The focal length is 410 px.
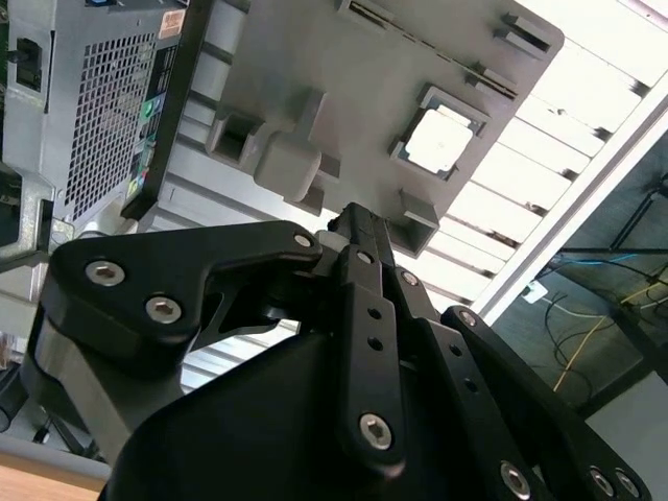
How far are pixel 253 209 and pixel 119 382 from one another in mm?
334

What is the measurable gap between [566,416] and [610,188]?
1.133ft

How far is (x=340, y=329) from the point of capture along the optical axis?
0.284 feet

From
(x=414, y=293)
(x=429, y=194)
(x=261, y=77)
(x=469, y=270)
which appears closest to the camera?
(x=414, y=293)

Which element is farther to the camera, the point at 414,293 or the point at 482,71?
the point at 482,71

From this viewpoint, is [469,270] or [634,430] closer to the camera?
[469,270]

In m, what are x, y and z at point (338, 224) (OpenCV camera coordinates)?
(0.002, -0.009, 0.158)

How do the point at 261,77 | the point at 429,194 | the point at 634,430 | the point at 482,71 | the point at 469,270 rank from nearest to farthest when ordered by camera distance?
the point at 482,71, the point at 261,77, the point at 429,194, the point at 469,270, the point at 634,430

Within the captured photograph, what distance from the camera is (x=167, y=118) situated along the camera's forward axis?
0.33m

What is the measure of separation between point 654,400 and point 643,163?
93.7cm

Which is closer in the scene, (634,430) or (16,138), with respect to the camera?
(16,138)

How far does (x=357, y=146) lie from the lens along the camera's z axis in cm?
34.8

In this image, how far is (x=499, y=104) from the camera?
324 mm

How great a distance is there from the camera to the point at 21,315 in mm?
242

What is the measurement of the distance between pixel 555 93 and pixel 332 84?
178mm

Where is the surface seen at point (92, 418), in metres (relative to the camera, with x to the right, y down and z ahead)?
(-0.040, 0.028, 0.068)

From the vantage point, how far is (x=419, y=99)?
32.6 centimetres

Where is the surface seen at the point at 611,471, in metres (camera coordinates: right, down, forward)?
(0.056, 0.045, 0.082)

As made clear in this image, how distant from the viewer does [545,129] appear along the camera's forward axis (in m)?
0.34

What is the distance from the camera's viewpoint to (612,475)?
3.19 inches

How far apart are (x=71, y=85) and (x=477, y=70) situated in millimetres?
268

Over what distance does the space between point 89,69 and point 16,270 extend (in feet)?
0.39

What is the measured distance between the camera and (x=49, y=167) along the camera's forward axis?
0.20 metres
